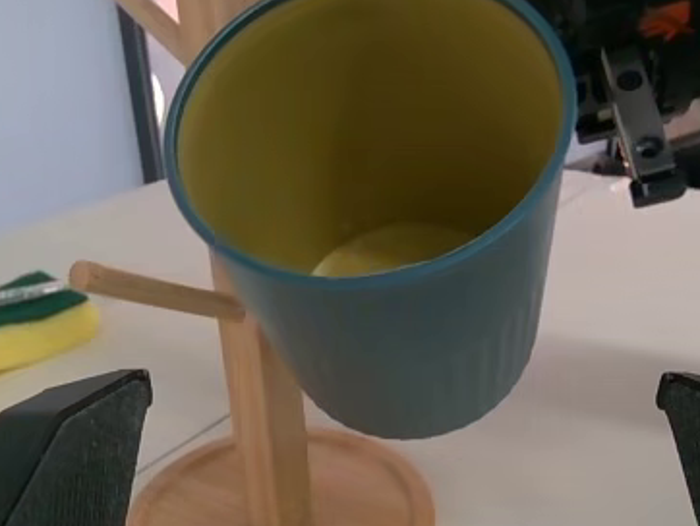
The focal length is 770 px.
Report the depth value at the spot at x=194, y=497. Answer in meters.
0.312m
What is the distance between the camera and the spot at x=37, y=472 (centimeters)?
6.7cm
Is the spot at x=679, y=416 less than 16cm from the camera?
Yes
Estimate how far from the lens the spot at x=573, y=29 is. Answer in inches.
8.9in
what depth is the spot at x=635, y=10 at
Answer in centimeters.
22.0cm
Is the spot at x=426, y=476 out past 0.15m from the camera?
Yes
